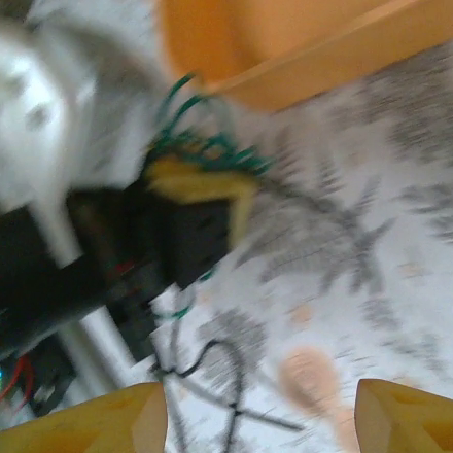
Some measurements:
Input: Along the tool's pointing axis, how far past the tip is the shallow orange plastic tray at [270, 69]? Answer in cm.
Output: 15.0 centimeters
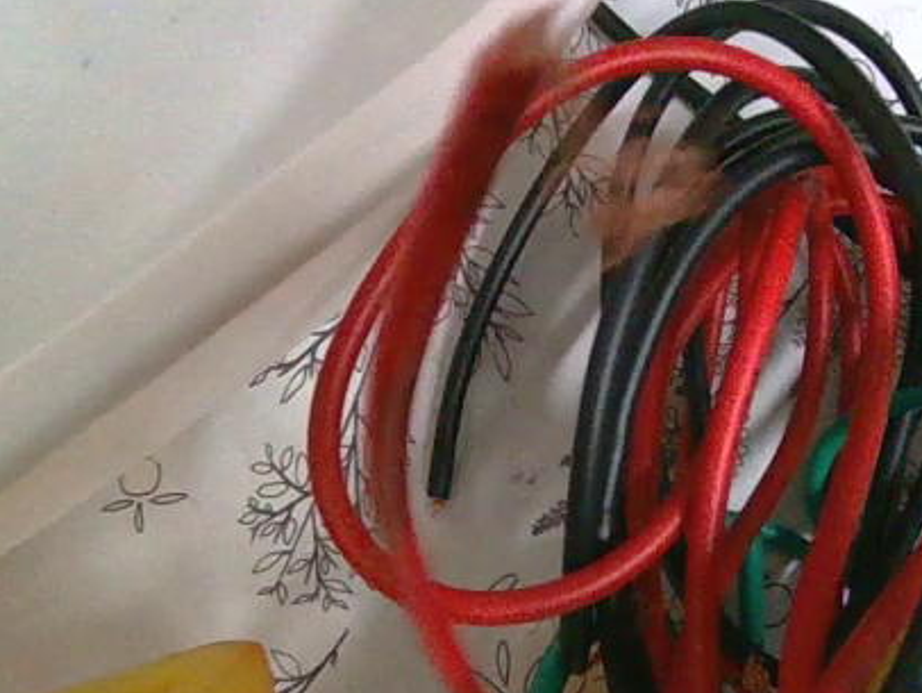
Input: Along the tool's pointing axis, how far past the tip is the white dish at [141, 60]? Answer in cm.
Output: 6.6 centimeters
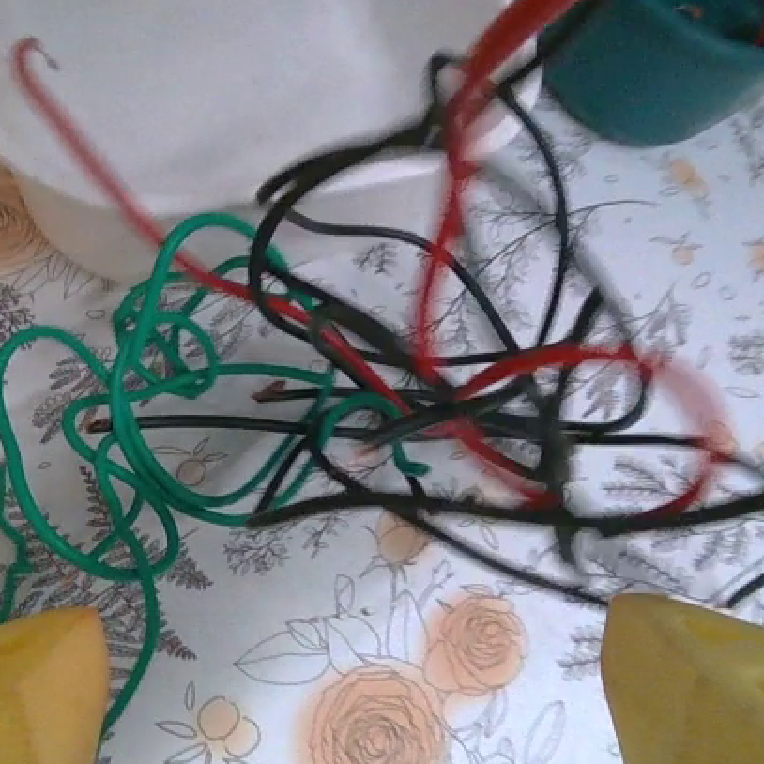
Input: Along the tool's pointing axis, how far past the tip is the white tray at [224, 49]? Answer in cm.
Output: 22.6 centimeters
